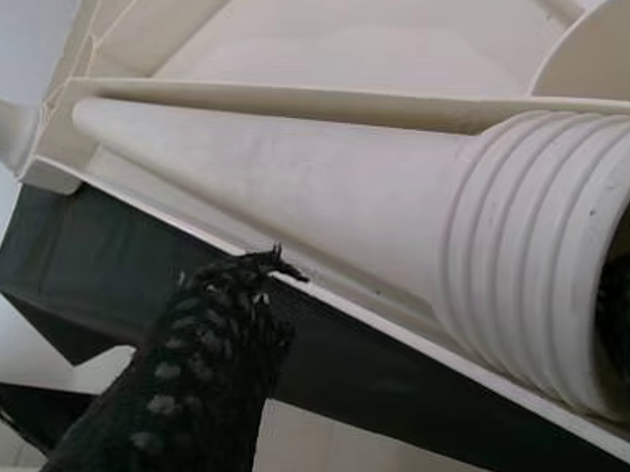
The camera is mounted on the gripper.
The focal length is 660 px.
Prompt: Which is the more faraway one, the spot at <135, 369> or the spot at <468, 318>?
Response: spot at <468, 318>

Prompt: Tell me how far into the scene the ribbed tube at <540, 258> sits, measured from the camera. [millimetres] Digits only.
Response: 83

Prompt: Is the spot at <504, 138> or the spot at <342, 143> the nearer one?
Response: spot at <504, 138>

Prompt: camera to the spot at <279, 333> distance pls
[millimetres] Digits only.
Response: 97

